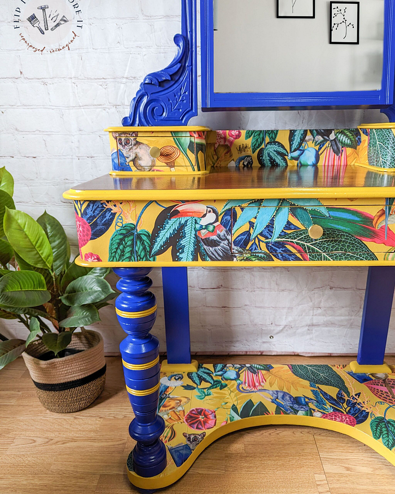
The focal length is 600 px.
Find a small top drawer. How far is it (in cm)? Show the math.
Location: (157, 149)
Endpoints: (111, 149), (205, 151)
Apparent size = sqrt((205 - 111)^2 + (151 - 149)^2) = 94 px
Actual size ≈ 24.2 cm
Depth = focal length * actual size / apparent size = 600 * 24.2 / 94 = 154.5 cm
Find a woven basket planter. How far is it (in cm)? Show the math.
Location: (69, 373)
Endpoints: (37, 393), (104, 351)
Apparent size = sqrt((104 - 37)^2 + (393 - 351)^2) = 79 px
Actual size ≈ 22.1 cm
Depth = focal length * actual size / apparent size = 600 * 22.1 / 79 = 167.8 cm
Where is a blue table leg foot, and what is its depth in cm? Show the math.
Location: (141, 369)
Endpoints: (132, 267), (149, 476)
Apparent size = sqrt((149 - 132)^2 + (476 - 267)^2) = 210 px
Actual size ≈ 47.2 cm
Depth = focal length * actual size / apparent size = 600 * 47.2 / 210 = 134.9 cm
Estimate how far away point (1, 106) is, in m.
1.776
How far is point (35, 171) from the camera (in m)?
1.827
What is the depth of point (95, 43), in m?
1.713
